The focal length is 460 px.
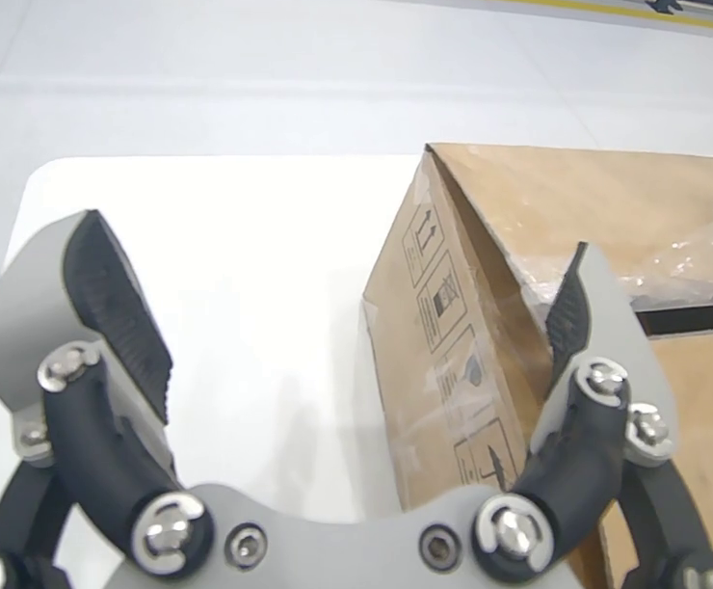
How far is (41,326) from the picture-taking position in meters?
0.07

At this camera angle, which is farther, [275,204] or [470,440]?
[275,204]

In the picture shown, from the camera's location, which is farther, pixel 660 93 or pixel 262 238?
pixel 660 93

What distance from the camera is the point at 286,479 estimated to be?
0.30 meters

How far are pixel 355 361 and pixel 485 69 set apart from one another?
1766 mm

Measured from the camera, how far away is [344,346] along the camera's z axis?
0.35 metres

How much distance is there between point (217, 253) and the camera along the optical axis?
0.36 metres

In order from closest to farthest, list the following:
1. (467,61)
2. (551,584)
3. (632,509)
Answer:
(551,584), (632,509), (467,61)

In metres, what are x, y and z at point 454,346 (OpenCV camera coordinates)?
(0.044, 0.023, 0.216)

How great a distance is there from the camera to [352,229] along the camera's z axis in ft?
1.32

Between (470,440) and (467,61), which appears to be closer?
(470,440)

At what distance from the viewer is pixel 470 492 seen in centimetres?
6.7

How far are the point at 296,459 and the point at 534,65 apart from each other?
203.6 centimetres

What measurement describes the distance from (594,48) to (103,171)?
2.39m

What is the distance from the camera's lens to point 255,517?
64mm

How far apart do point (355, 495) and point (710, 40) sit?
3.34m

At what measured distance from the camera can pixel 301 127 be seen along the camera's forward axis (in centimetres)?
135.8

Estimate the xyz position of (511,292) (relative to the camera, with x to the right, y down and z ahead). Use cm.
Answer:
(6.4, -0.1, 19.3)

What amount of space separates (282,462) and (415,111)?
1.44m

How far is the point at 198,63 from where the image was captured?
4.680 ft

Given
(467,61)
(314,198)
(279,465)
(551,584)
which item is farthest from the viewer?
(467,61)

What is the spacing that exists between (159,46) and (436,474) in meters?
1.67

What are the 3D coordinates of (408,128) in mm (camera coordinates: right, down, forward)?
(172, -541, 1459)
